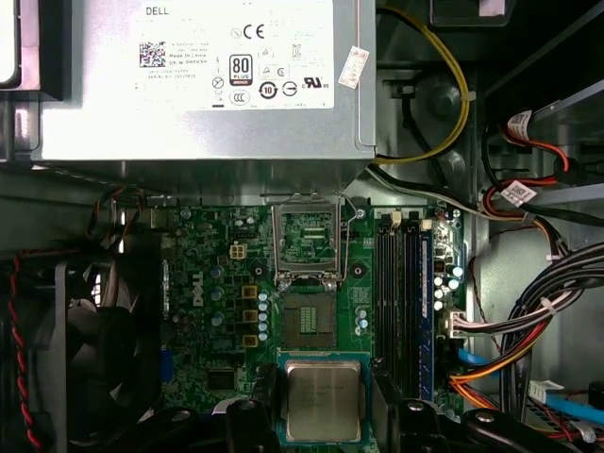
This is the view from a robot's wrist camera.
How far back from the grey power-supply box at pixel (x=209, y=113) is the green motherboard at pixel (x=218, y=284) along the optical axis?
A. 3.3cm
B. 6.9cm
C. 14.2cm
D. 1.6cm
C. 14.2cm
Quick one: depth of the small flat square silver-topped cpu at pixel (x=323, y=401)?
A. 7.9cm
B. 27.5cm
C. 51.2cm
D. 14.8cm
D. 14.8cm
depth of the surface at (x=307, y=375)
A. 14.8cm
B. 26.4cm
A. 14.8cm
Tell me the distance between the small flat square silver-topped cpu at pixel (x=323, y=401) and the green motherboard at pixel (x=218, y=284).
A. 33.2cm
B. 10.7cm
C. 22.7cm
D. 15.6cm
D. 15.6cm
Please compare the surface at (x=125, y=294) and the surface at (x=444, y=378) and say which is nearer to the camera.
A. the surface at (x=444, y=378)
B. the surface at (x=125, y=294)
B. the surface at (x=125, y=294)
